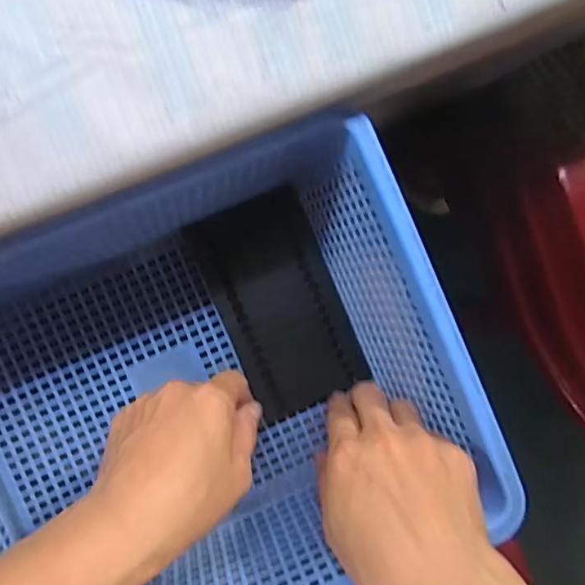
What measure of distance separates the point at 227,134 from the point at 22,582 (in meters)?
0.203

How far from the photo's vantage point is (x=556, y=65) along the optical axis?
1.569ft

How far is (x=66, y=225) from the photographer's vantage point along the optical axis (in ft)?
0.827

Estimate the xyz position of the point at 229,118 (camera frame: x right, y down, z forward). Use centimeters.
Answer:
(-2.8, -7.7, 23.5)

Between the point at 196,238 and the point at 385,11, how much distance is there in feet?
0.565

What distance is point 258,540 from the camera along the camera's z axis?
336 millimetres

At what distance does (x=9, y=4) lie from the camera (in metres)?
0.210

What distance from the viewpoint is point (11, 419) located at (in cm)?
33.7

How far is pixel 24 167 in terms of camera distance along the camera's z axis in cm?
21.8

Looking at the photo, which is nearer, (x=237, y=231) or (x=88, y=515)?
(x=88, y=515)

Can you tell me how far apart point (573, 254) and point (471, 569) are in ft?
0.933

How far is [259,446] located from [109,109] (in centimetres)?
24.2

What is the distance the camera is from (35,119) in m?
0.217

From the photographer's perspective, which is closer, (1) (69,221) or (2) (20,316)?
(1) (69,221)

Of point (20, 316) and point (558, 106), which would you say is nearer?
point (20, 316)

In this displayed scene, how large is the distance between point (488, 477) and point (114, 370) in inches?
8.90

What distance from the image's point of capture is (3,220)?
8.66 inches

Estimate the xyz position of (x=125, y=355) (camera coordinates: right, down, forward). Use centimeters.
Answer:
(-11.0, 4.1, 35.0)

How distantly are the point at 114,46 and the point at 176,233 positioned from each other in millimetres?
141

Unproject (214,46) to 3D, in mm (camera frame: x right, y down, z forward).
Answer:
(-34, -108, 228)

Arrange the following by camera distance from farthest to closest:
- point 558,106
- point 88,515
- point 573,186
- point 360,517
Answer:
point 558,106 > point 573,186 > point 360,517 > point 88,515

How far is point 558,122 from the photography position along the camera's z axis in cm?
50.8

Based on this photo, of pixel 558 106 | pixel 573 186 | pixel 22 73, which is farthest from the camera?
pixel 558 106
